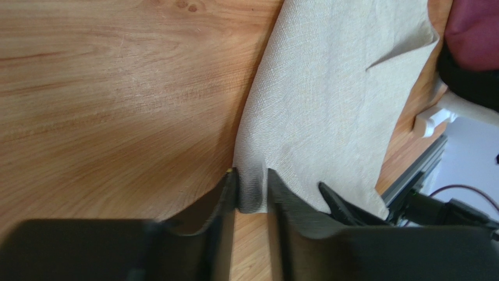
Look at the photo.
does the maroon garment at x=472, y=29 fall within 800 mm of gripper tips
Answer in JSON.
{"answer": true}
